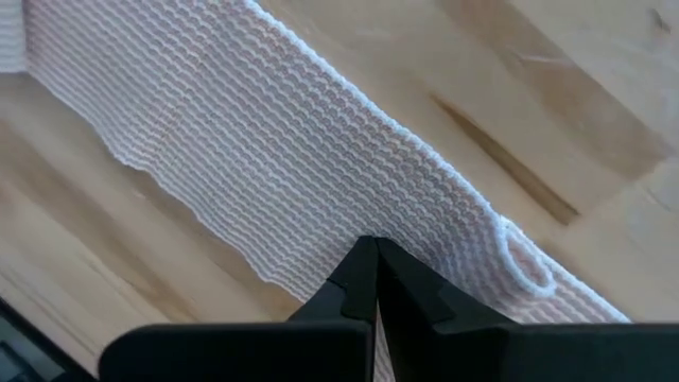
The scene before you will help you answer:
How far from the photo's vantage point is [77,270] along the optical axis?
0.144 m

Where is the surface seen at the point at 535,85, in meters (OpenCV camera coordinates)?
(0.041, -0.023, 0.072)

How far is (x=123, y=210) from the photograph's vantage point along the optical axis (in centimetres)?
11.9

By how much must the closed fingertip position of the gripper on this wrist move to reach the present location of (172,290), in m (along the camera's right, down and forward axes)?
(-0.076, 0.019, 0.022)

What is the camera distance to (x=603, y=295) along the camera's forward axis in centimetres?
8.5

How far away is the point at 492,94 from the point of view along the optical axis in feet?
0.246

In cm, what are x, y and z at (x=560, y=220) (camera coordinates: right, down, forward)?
(5.2, 0.6, 8.1)

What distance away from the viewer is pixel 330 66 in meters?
0.082

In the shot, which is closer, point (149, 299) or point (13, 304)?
point (149, 299)

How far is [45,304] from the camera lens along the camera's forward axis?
6.40 inches

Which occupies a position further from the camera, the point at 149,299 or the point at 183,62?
the point at 149,299

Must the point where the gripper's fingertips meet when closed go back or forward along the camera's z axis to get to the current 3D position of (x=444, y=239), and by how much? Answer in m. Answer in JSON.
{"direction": "back", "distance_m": 0.019}

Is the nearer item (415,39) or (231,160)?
(415,39)

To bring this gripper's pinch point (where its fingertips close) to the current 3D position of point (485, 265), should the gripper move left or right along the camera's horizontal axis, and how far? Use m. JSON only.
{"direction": "right", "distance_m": 0.026}

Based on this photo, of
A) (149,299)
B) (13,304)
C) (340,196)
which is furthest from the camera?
(13,304)

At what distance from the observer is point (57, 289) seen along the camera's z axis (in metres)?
0.154

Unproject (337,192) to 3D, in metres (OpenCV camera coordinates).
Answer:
(-0.001, 0.000, 0.095)

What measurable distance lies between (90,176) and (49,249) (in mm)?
56

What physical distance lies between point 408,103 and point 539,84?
0.027 m

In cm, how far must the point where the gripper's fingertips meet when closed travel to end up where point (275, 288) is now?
3.6

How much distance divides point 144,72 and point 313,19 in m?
0.052

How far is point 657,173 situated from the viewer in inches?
2.83

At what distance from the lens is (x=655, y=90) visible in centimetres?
6.7

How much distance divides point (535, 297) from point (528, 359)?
0.059 meters

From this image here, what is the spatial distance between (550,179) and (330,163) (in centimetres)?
5.3

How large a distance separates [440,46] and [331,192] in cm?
4.6

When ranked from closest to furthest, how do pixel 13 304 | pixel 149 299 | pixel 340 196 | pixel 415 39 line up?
pixel 415 39
pixel 340 196
pixel 149 299
pixel 13 304
